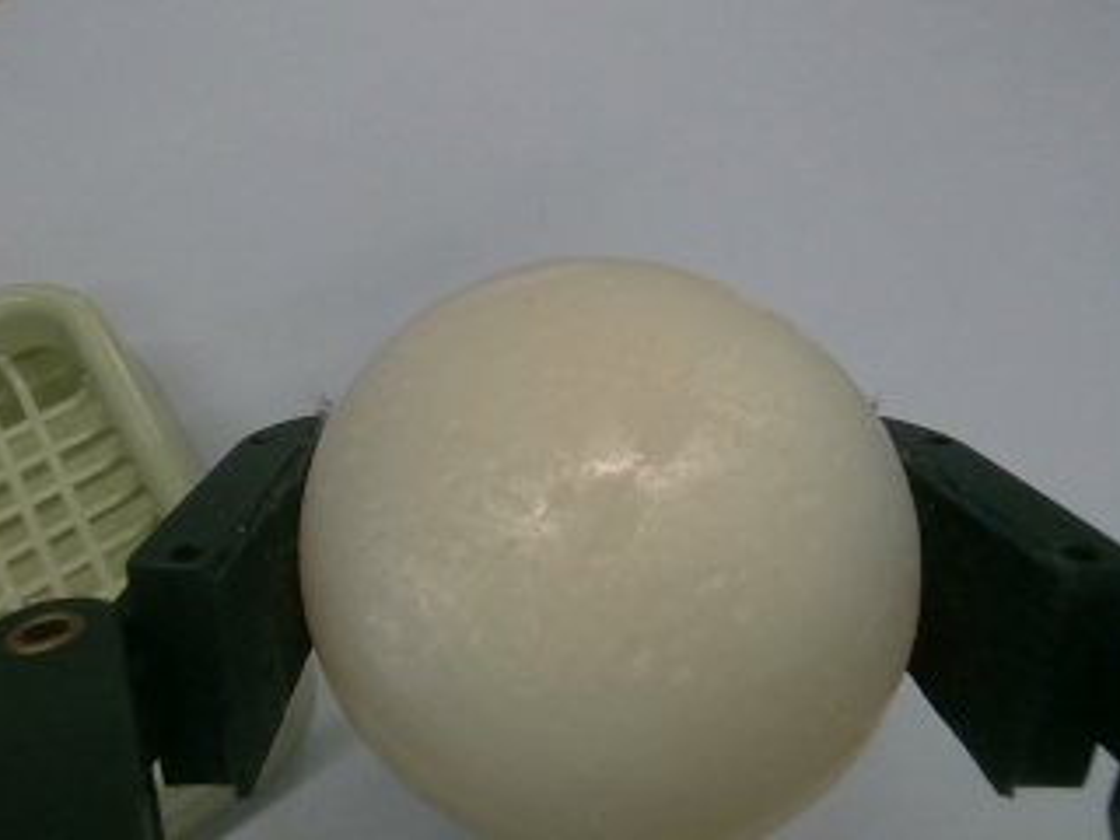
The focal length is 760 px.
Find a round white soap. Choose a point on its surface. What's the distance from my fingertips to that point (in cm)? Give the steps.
Where the fingertips would meet: at (572, 470), depth ≈ 11.4 cm
Round white soap: at (614, 540), depth ≈ 6.7 cm
Ahead = object depth − fingertip depth = 6.7 − 11.4 = -4.7 cm
Right of the fingertips ≈ 0.0 cm
Down from the fingertips ≈ 0.3 cm
Distance = √(ahead² + right² + down²) = √((-4.7)² + 0.0² + 0.3²) = 4.7 cm
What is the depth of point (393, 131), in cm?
24.8
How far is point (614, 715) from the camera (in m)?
0.063
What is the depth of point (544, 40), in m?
0.274
